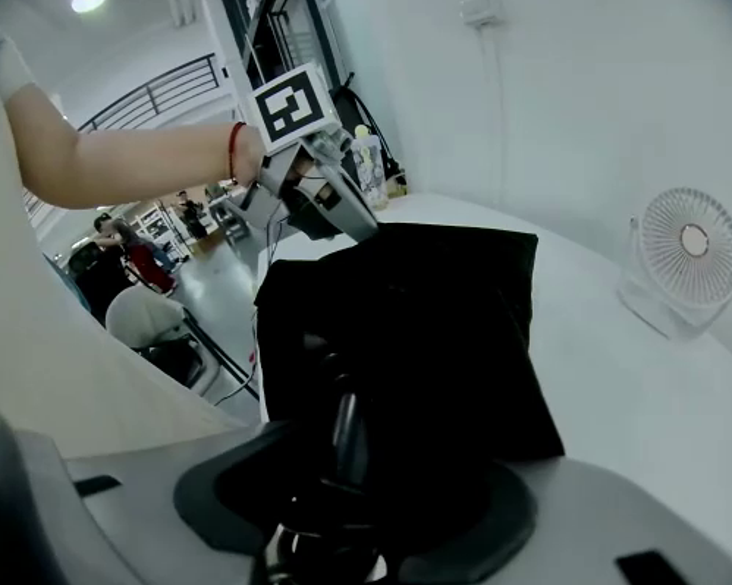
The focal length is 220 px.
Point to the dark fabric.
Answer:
(404, 342)

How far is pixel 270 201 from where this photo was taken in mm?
215

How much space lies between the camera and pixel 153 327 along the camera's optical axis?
29.87 inches

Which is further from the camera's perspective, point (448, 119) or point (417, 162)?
point (417, 162)

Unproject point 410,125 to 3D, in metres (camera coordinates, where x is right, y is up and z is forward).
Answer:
(0.154, 0.579, 0.674)

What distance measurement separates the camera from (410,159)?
2.497ft

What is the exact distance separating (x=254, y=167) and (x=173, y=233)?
530.6 centimetres

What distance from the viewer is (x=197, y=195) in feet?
12.260

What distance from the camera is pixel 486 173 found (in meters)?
0.547

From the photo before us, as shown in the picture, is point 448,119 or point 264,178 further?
point 448,119

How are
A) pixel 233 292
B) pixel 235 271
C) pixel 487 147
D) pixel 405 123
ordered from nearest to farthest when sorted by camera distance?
1. pixel 487 147
2. pixel 405 123
3. pixel 233 292
4. pixel 235 271

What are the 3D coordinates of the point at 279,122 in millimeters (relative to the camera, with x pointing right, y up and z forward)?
(-73, 150, 162)

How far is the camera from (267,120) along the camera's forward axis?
0.529 ft

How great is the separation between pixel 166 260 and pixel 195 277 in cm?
126.8

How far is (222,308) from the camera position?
200.1cm

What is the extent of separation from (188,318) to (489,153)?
113.2cm

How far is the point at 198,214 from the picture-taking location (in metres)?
3.804

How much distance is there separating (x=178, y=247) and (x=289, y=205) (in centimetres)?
516.5
